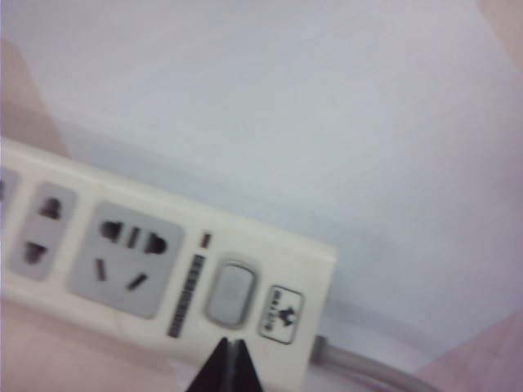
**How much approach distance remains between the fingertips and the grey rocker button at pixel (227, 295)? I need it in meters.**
I'd say 0.033 m.

